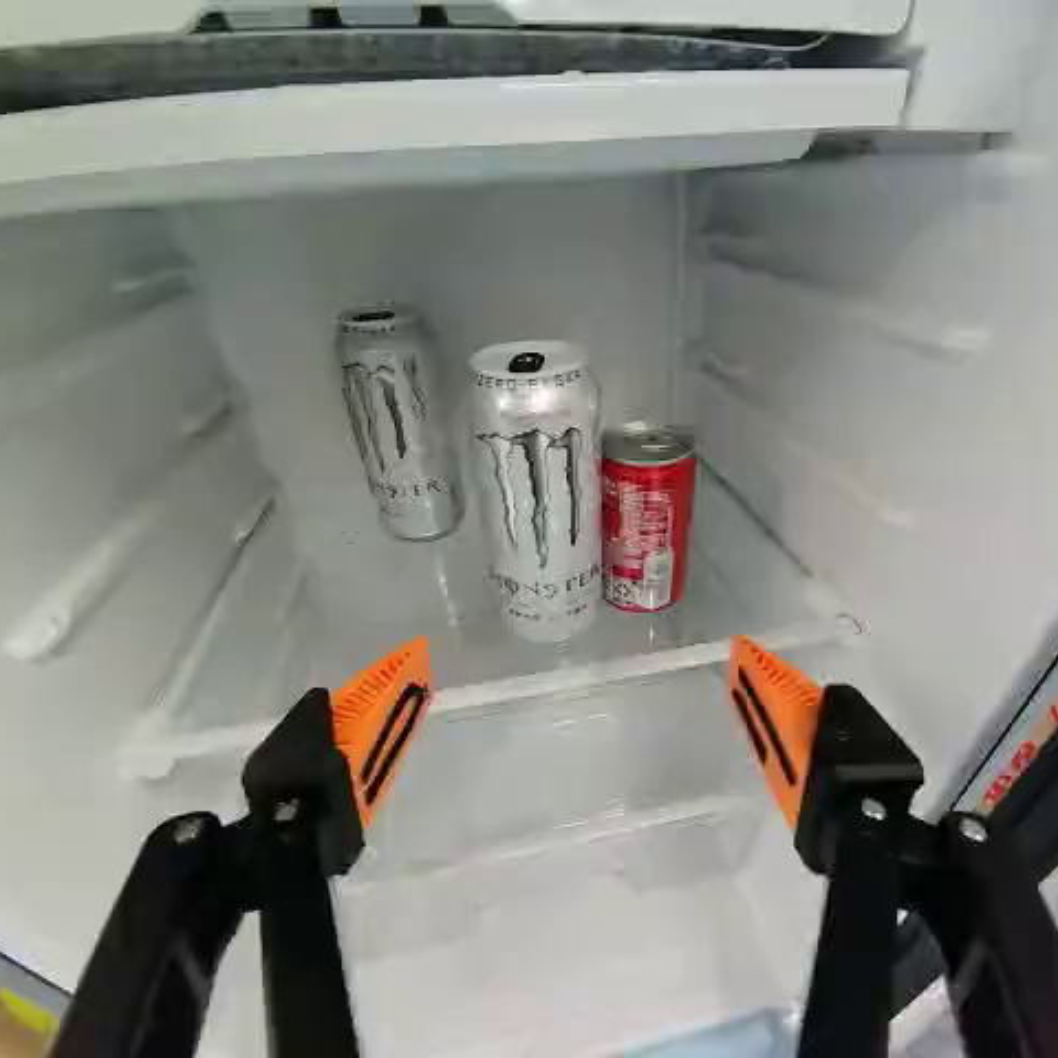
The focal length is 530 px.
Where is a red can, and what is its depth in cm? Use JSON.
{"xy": [646, 516], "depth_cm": 28.6}
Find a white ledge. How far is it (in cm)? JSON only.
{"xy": [402, 120], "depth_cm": 14.9}
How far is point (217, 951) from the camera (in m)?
0.11
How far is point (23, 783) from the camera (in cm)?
19.6
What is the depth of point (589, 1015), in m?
0.46
